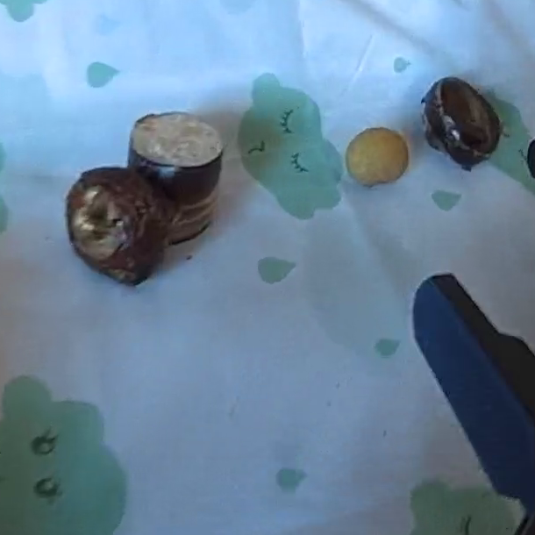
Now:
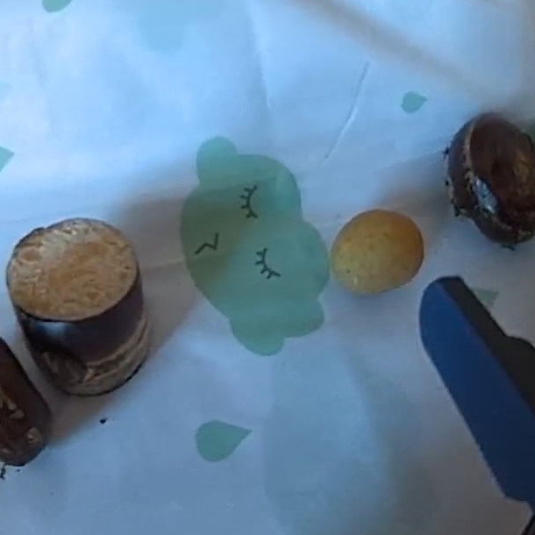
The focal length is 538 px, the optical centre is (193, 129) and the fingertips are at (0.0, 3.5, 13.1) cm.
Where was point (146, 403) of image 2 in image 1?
[219, 246]
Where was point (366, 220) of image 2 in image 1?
[370, 134]
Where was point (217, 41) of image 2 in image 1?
[272, 7]
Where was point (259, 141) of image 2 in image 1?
[296, 79]
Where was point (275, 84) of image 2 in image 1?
[310, 42]
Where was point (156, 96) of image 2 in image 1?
[226, 40]
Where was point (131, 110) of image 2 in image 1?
[208, 47]
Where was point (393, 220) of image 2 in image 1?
[388, 135]
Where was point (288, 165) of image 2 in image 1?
[314, 99]
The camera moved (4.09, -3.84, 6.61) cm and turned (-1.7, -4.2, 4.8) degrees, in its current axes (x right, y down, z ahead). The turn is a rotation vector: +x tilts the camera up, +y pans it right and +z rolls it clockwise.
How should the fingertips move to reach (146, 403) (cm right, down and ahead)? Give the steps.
Match in image 1: (219, 246)
Lens distortion: too large to triangulate
Depth by eye ≈ 13.2 cm
Right of the camera ≈ -1.3 cm
Down from the camera ≈ 7.4 cm
From the fingertips = (right, down, depth) - fingertips = (-1.3, 7.4, 13.2) - (0.0, 3.5, 13.1) = (-1.3, 3.9, 0.1) cm
Would the fingertips close on that exact spot? no
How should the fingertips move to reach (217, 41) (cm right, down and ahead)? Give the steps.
Match in image 1: (272, 7)
Lens distortion: small
Without the rotation = (272, 7) rotated by (1.7, 4.2, -4.8) degrees = (302, -20)
Parallax in x = 302 - 217 = 85 px
Pixels from centre = 302 - 193 = 109 px
Depth = (focal length * move right - pixels from centre * move ahead) / parallax = (538 * 4.09 - 109 * 6.61) / 85 = (2200.42 - 720.49) / 85 = 1479.93 / 85 = 17.4 cm
Right of the camera = (x - centre x) * depth / focal length = (217 - 193) * 17.4 / 538 = 0.8 cm
Down from the camera = (y - centre y) * depth / focal length = (41 - 129) * 17.4 / 538 = -2.8 cm
From the fingertips = (right, down, depth) - fingertips = (0.8, -2.8, 17.4) - (0.0, 3.5, 13.1) = (0.8, -6.3, 4.3) cm
Would the fingertips close on that exact spot? no
